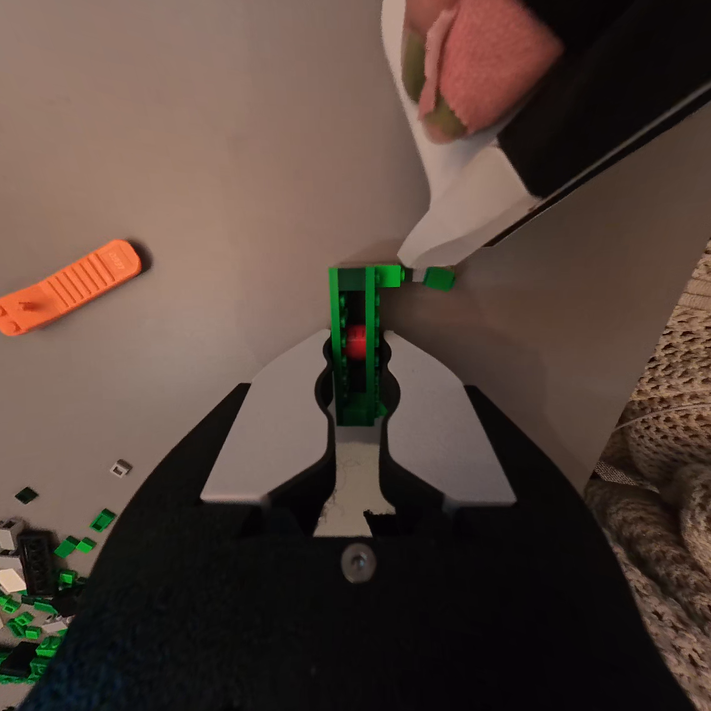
Which of the spot at pixel (294, 382) and the spot at pixel (297, 294) is at the greater distance from the camera? Answer: the spot at pixel (297, 294)
Along the viewing direction, how far away is the spot at pixel (609, 260)? Answer: 13.3cm
Please identify which of the spot at pixel (508, 569) and the spot at pixel (375, 323) is nearest the camera. Answer: the spot at pixel (508, 569)
